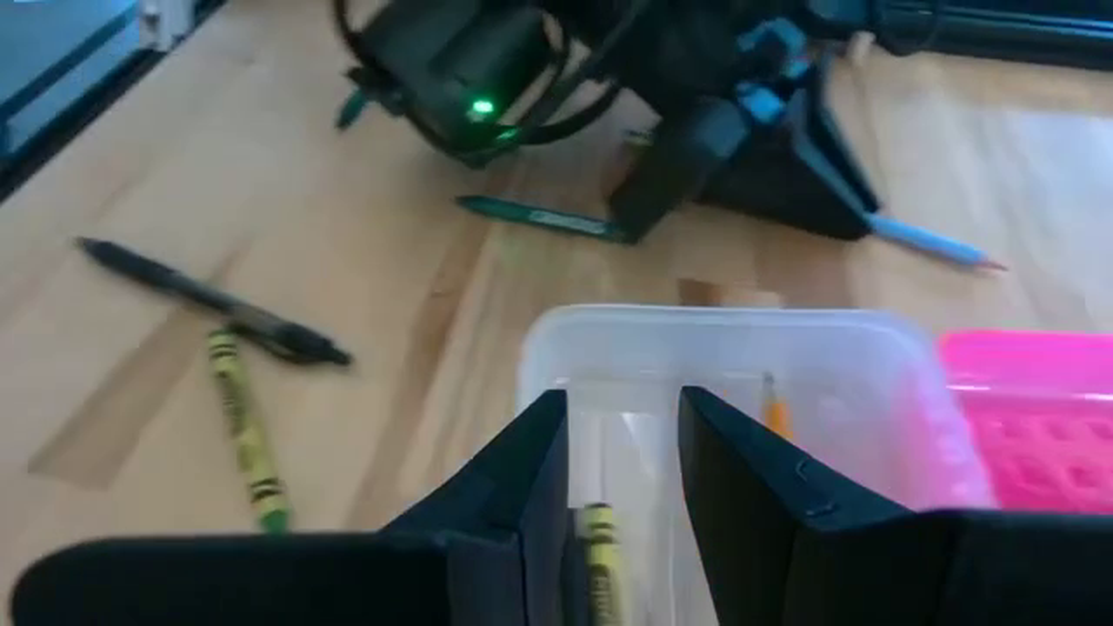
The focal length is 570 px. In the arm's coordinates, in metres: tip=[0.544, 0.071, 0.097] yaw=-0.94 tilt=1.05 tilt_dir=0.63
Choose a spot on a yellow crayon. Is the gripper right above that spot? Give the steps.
Yellow crayon: pixel (597, 548)
Spot straight below the gripper: (598, 547)
Gap right in the picture ≈ 0.000 m
Gap up in the picture ≈ 0.000 m
Picture right, in the arm's axes = (cos(yaw), sin(yaw)) = (cos(-0.94), sin(-0.94)) = (0.590, -0.808)
Picture up, in the arm's axes = (-sin(yaw), cos(yaw)) = (0.808, 0.590)
Move = gap right * picture right + gap up * picture up = 0.000 * (0.590, -0.808) + 0.000 * (0.808, 0.590) = (0.000, 0.000) m
Goal = tip + move = (0.544, 0.071) + (0.000, 0.000) = (0.544, 0.071) m
Distance to move = sqrt(0.000^2 + 0.000^2) = 0.000 m
Lined up (within 0.02 m)? 0.000 < 0.02, so yes
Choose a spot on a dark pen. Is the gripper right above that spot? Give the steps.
Dark pen: pixel (219, 305)
Spot straight below the gripper: (598, 547)
Gap right in the picture ≈ -0.147 m
Gap up in the picture ≈ 0.089 m
Picture right, in the arm's axes = (cos(yaw), sin(yaw)) = (cos(-0.94), sin(-0.94)) = (0.590, -0.808)
Picture up, in the arm's axes = (-sin(yaw), cos(yaw)) = (0.808, 0.590)
Move = gap right * picture right + gap up * picture up = -0.147 * (0.590, -0.808) + 0.089 * (0.808, 0.590) = (-0.015, 0.171) m
Goal = tip + move = (0.544, 0.071) + (-0.015, 0.171) = (0.529, 0.242) m
Distance to move = sqrt((-0.015)^2 + 0.171^2) = 0.172 m
Lined up (within 0.02 m)? 0.172 >= 0.02, so no
